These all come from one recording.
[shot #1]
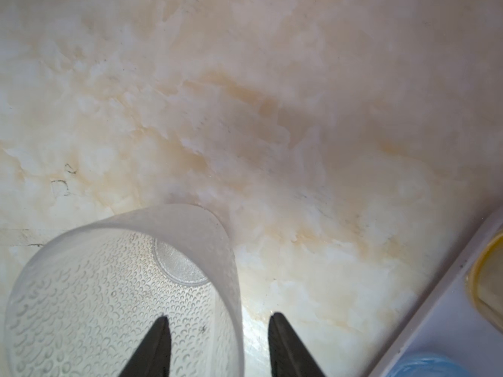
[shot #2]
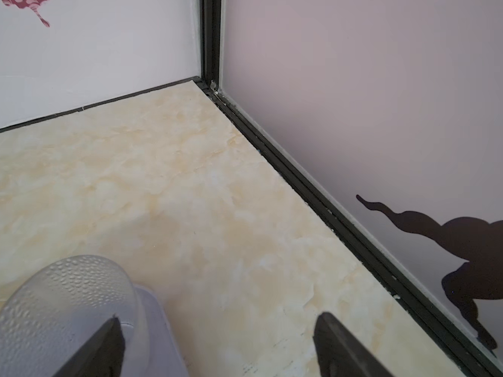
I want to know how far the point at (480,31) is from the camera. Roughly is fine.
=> 21 cm
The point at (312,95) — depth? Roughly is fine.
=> 36 cm
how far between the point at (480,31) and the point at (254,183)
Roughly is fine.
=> 23 cm
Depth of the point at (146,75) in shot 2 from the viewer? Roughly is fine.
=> 47 cm
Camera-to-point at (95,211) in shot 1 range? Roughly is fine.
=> 17 cm
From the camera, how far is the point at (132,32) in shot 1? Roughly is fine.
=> 15 cm
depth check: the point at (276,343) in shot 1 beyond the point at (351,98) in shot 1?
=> no
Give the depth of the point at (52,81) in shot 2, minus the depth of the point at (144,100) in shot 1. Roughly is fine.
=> 22 cm
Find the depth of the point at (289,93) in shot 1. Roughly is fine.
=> 16 cm
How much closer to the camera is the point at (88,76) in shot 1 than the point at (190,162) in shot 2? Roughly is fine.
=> 19 cm
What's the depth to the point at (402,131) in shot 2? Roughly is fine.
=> 28 cm
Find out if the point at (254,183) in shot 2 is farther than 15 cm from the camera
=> yes
